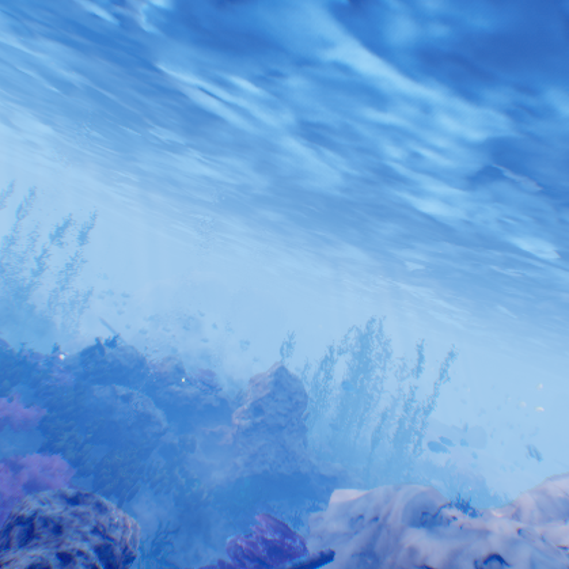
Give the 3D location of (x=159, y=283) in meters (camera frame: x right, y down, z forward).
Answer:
(-14.62, -0.35, 51.47)

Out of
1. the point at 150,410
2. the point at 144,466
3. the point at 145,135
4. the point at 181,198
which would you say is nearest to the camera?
the point at 144,466

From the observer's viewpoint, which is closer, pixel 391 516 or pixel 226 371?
pixel 391 516

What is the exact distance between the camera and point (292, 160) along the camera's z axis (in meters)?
18.3

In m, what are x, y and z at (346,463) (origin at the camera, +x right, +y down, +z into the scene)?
(3.28, 9.23, 23.26)

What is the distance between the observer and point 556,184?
41.4ft

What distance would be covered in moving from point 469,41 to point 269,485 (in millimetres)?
14067

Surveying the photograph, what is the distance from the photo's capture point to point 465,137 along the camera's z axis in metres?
12.0

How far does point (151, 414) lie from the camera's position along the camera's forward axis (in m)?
13.7

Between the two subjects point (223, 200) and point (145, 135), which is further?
point (223, 200)

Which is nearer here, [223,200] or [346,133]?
[346,133]

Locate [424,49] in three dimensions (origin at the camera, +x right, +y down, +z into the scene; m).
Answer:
(3.13, -5.27, 9.30)

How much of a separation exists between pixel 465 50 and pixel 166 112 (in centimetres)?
1309

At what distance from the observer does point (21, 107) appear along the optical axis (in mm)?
25749

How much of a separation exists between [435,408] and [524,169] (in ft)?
199

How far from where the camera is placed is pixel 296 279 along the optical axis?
56.3m

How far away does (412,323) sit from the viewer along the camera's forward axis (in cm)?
5770

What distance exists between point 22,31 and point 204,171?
1071 centimetres

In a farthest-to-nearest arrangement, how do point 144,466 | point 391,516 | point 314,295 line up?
point 314,295 → point 144,466 → point 391,516

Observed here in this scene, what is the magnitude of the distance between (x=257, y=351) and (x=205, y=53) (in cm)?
4453

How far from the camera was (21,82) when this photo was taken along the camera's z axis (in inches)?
837

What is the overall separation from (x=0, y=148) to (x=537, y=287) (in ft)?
156

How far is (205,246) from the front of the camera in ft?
190
